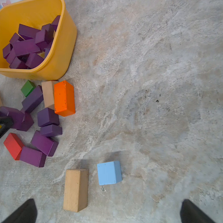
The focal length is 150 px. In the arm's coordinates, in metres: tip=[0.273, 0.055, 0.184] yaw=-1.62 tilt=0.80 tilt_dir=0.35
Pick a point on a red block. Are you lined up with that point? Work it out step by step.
Red block: at (13, 145)
Going straight down, the gripper lands at: (149, 181)
Error right in the picture ~ -0.317 m
Error up in the picture ~ 0.065 m
Picture right, in the arm's axes = (cos(yaw), sin(yaw)) = (cos(-1.62), sin(-1.62)) = (-0.049, -0.999)
Picture up, in the arm's axes = (-sin(yaw), cos(yaw)) = (0.999, -0.049)
Move = error right * picture right + error up * picture up = -0.317 * (-0.049, -0.999) + 0.065 * (0.999, -0.049) = (0.080, 0.313) m
Target = tip + move = (0.273, 0.055) + (0.080, 0.313) = (0.353, 0.368) m
Distance to move = sqrt(0.080**2 + 0.313**2) = 0.323 m
Lined up (within 0.02 m)? 0.323 >= 0.02, so no
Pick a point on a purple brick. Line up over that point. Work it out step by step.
Purple brick: at (14, 116)
Going straight down, the gripper lands at: (149, 181)
Error right in the picture ~ -0.281 m
Error up in the picture ~ 0.121 m
Picture right, in the arm's axes = (cos(yaw), sin(yaw)) = (cos(-1.62), sin(-1.62)) = (-0.049, -0.999)
Picture up, in the arm's axes = (-sin(yaw), cos(yaw)) = (0.999, -0.049)
Move = error right * picture right + error up * picture up = -0.281 * (-0.049, -0.999) + 0.121 * (0.999, -0.049) = (0.135, 0.275) m
Target = tip + move = (0.273, 0.055) + (0.135, 0.275) = (0.408, 0.330) m
Distance to move = sqrt(0.135**2 + 0.275**2) = 0.306 m
Already lined up (within 0.02 m)? 0.306 >= 0.02, so no
